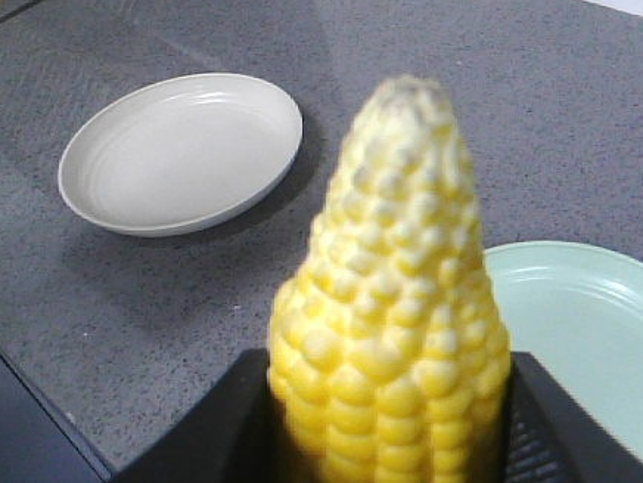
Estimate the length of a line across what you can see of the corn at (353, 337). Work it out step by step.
True size ≈ 3.5 cm
Endpoints: (269, 336), (508, 341)
Size in the image = √((508 - 269)² + (341 - 336)²) = 239 px
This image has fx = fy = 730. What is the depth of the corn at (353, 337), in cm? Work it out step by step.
Distance = focal length × true size / size in the image = 730 × 3.5 / 239 = 10.7 cm
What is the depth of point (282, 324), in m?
0.106
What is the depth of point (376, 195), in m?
0.097
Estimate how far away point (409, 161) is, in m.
0.096
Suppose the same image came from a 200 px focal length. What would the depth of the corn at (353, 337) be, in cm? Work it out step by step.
Distance = focal length × true size / size in the image = 200 × 3.5 / 239 = 2.9 cm
